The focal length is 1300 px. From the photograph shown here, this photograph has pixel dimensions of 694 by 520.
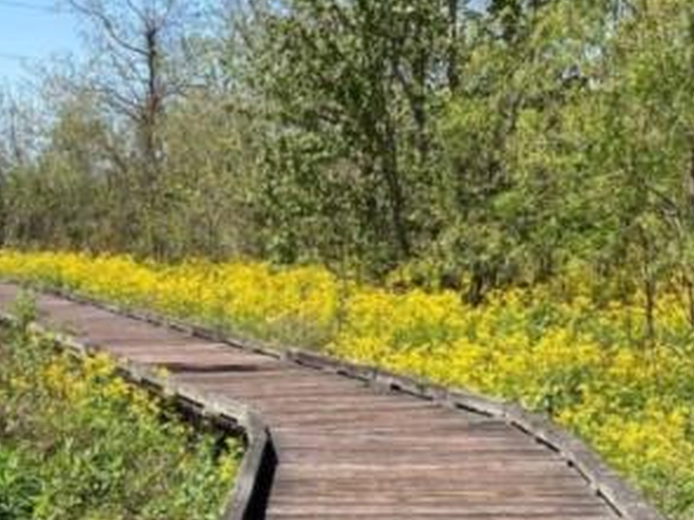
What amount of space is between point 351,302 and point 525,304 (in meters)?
2.12

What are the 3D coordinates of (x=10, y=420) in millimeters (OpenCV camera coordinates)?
(-2615, 1250, 9924)

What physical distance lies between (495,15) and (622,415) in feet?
30.3

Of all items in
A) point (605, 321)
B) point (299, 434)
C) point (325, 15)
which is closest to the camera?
point (299, 434)

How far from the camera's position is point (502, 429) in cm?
907

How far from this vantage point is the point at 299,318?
16055 millimetres

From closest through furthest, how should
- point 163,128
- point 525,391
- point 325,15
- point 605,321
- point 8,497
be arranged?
point 8,497 → point 525,391 → point 605,321 → point 325,15 → point 163,128

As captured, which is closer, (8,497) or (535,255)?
(8,497)

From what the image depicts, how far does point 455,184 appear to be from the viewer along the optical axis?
17.9m

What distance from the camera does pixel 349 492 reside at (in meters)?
7.26

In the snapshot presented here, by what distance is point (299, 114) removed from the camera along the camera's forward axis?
1910 centimetres

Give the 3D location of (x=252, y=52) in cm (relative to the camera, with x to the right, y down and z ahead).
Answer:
(-149, -326, 2048)

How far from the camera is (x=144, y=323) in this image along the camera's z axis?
56.6 feet

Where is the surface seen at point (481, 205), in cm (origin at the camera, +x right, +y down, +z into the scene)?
(173, -72, 1762)

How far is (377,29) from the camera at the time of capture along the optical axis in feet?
60.0

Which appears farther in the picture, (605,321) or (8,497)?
(605,321)

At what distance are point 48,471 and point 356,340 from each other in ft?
22.6

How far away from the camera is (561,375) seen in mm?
11668

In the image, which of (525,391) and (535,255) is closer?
(525,391)

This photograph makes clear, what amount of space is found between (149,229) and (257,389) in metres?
22.6

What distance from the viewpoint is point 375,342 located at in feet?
46.8

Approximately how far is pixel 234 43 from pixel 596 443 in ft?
62.6

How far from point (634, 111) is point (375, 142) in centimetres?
772
